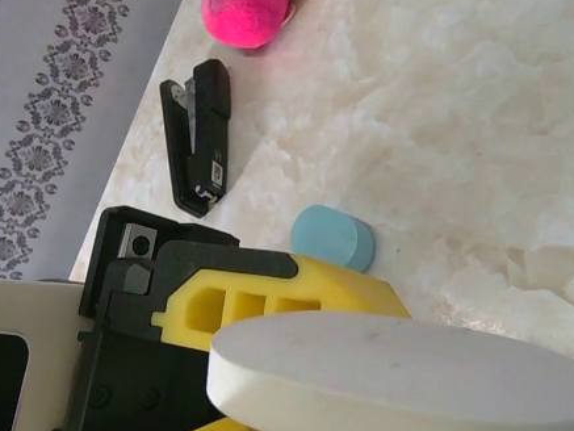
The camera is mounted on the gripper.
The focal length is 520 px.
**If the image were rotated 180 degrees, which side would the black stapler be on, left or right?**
right

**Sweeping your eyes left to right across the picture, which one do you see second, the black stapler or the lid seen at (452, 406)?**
the lid

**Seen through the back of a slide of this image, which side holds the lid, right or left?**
left

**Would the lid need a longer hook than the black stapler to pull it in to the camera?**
no

